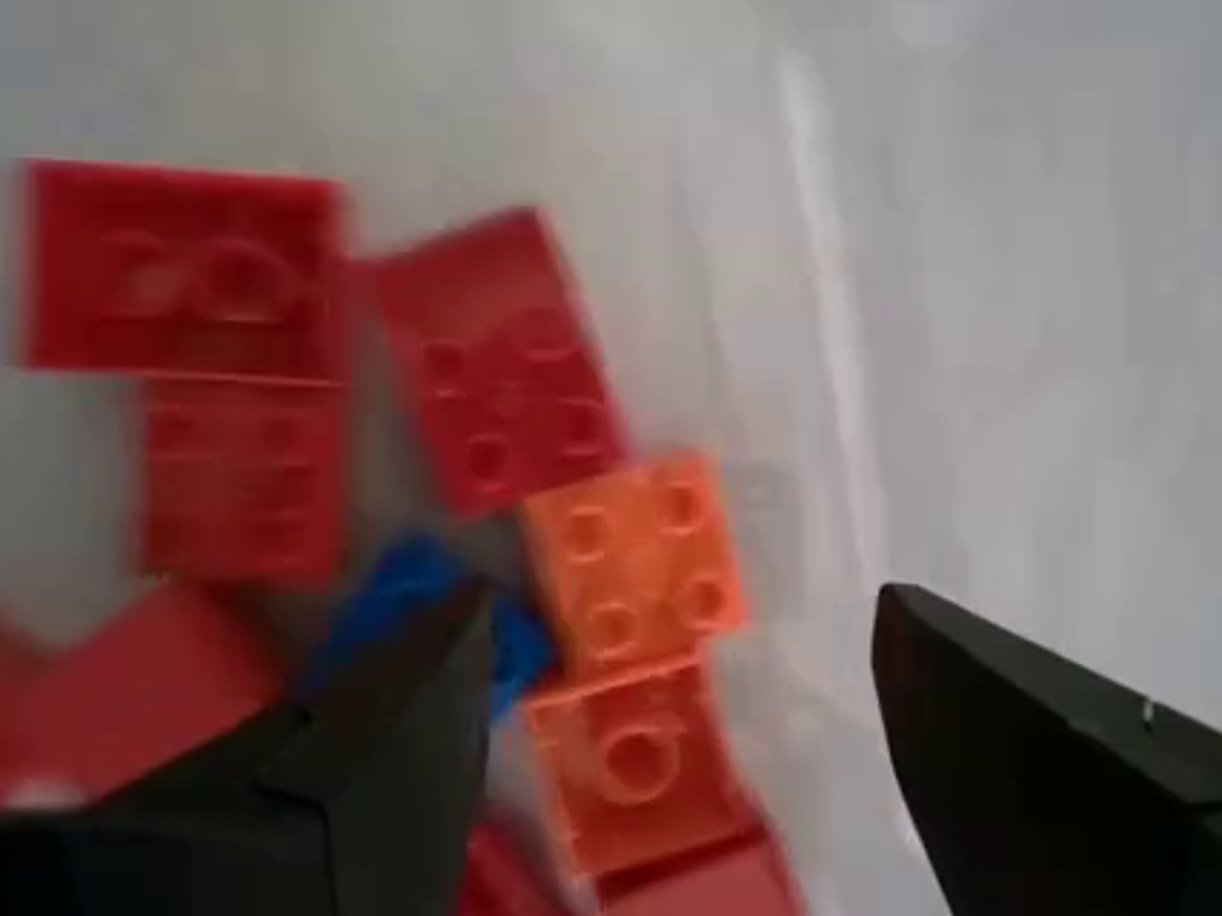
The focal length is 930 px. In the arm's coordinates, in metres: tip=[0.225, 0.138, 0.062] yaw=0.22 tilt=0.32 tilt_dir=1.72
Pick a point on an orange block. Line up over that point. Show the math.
Orange block: at (625, 530)
Going straight down, the gripper lands at: (657, 569)
Gap right in the image ≈ -0.005 m
Gap up in the image ≈ 0.006 m
Image right, in the arm's axes = (cos(yaw), sin(yaw)) = (cos(0.22), sin(0.22)) = (0.976, 0.218)
Image up, in the arm's axes = (-sin(yaw), cos(yaw)) = (-0.218, 0.976)
Move = gap right * image right + gap up * image up = -0.005 * (0.976, 0.218) + 0.006 * (-0.218, 0.976) = (-0.006, 0.005) m
New position = tip + move = (0.225, 0.138) + (-0.006, 0.005) = (0.219, 0.143) m
Length of the move = sqrt((-0.006)^2 + 0.005^2) = 0.008 m
Lined up to begin with (within 0.02 m)? 0.008 < 0.02, so yes
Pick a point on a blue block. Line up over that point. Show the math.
Blue block: at (416, 573)
Going straight down, the gripper lands at: (657, 569)
Gap right in the image ≈ -0.039 m
Gap up in the image ≈ -0.001 m
Image right, in the arm's axes = (cos(yaw), sin(yaw)) = (cos(0.22), sin(0.22)) = (0.976, 0.218)
Image up, in the arm's axes = (-sin(yaw), cos(yaw)) = (-0.218, 0.976)
Move = gap right * image right + gap up * image up = -0.039 * (0.976, 0.218) + (-0.001) * (-0.218, 0.976) = (-0.038, -0.009) m
New position = tip + move = (0.225, 0.138) + (-0.038, -0.009) = (0.187, 0.129) m
Length of the move = sqrt((-0.038)^2 + (-0.009)^2) = 0.039 m
Lined up to begin with (within 0.02 m)? 0.039 >= 0.02, so no
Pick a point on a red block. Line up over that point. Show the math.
Red block: at (505, 387)
Going straight down, the gripper lands at: (657, 569)
Gap right in the image ≈ -0.024 m
Gap up in the image ≈ 0.029 m
Image right, in the arm's axes = (cos(yaw), sin(yaw)) = (cos(0.22), sin(0.22)) = (0.976, 0.218)
Image up, in the arm's axes = (-sin(yaw), cos(yaw)) = (-0.218, 0.976)
Move = gap right * image right + gap up * image up = -0.024 * (0.976, 0.218) + 0.029 * (-0.218, 0.976) = (-0.030, 0.023) m
New position = tip + move = (0.225, 0.138) + (-0.030, 0.023) = (0.195, 0.161) m
Length of the move = sqrt((-0.030)^2 + 0.023^2) = 0.038 m
Lined up to begin with (within 0.02 m)? 0.038 >= 0.02, so no
